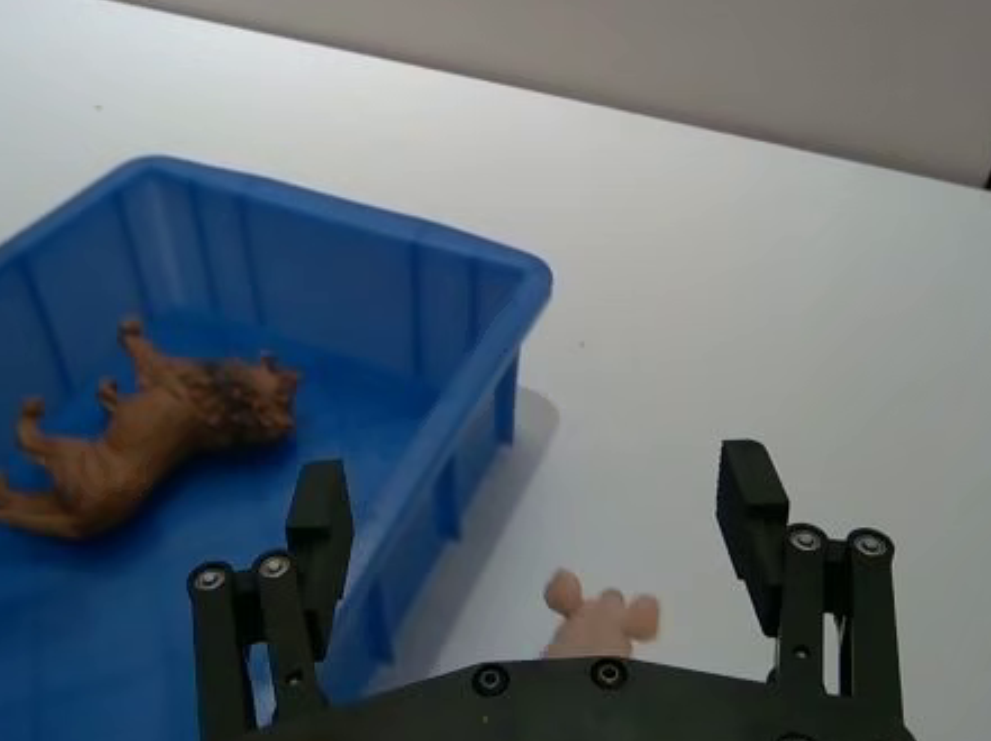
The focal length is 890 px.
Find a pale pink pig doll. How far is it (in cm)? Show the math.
Position in the image: (601, 618)
Opposite edges: (556, 613), (659, 613)
Size in pixels = 659 - 556 = 103 px
Actual size ≈ 2.7 cm
Depth = focal length * actual size / size in pixels = 890 * 2.7 / 103 = 23.3 cm
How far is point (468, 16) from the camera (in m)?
0.564
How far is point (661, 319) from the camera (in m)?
0.395
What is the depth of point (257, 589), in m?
0.145
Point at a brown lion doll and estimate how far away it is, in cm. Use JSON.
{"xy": [133, 438], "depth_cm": 28.9}
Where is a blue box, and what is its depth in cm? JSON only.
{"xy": [351, 214], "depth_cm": 32.4}
